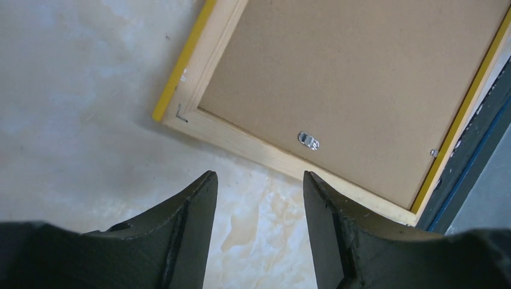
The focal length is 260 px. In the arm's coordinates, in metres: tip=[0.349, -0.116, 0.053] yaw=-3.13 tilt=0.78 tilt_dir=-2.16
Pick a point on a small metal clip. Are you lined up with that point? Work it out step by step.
Small metal clip: at (307, 141)
Spot straight below the gripper: (232, 160)
Gap right in the image ≈ 0.060 m
Gap up in the image ≈ 0.008 m
Image right, in the arm's axes = (cos(yaw), sin(yaw)) = (cos(-3.13), sin(-3.13)) = (-1.000, -0.012)
Image up, in the arm's axes = (-sin(yaw), cos(yaw)) = (0.012, -1.000)
Move = gap right * image right + gap up * image up = 0.060 * (-1.000, -0.012) + 0.008 * (0.012, -1.000) = (-0.060, -0.009) m
Goal = tip + move = (0.349, -0.116) + (-0.060, -0.009) = (0.289, -0.125) m
Length of the move = sqrt((-0.060)^2 + (-0.009)^2) = 0.061 m
Lined up (within 0.02 m)? 0.061 >= 0.02, so no
